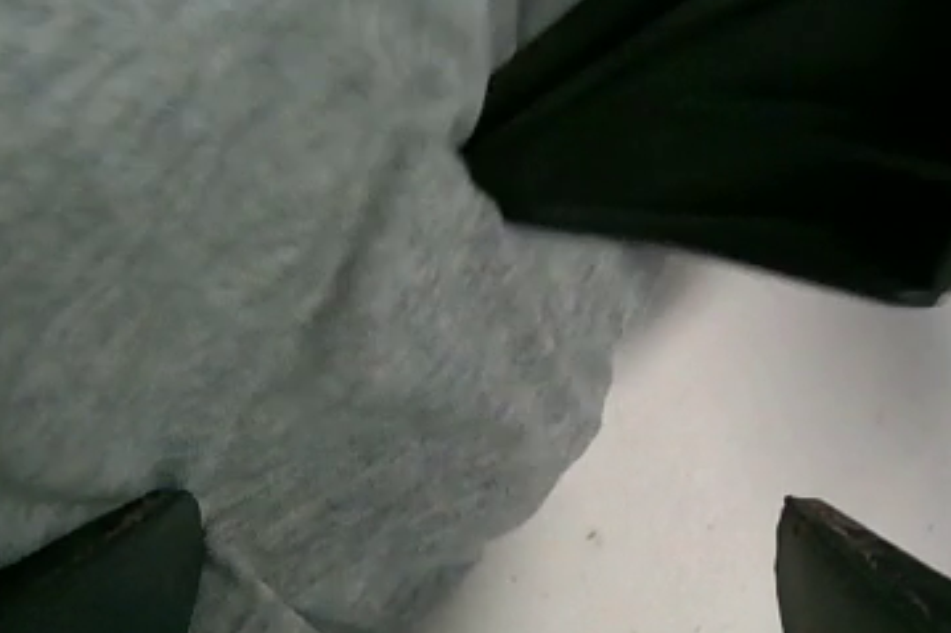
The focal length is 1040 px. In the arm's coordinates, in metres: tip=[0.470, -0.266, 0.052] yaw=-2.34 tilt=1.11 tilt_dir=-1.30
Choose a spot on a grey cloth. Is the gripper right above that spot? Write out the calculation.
Grey cloth: at (94, 59)
Spot straight below the gripper: (395, 508)
Offset right in the picture: about -0.052 m
Offset up in the picture: about 0.057 m
Picture right, in the arm's axes = (cos(yaw), sin(yaw)) = (cos(-2.34), sin(-2.34)) = (-0.696, -0.718)
Picture up, in the arm's axes = (-sin(yaw), cos(yaw)) = (0.718, -0.696)
Move = offset right * picture right + offset up * picture up = -0.052 * (-0.696, -0.718) + 0.057 * (0.718, -0.696) = (0.077, -0.002) m
New position = tip + move = (0.470, -0.266) + (0.077, -0.002) = (0.547, -0.268) m
Distance to move = sqrt(0.077^2 + (-0.002)^2) = 0.077 m
Lined up (within 0.02 m)? 0.077 >= 0.02, so no
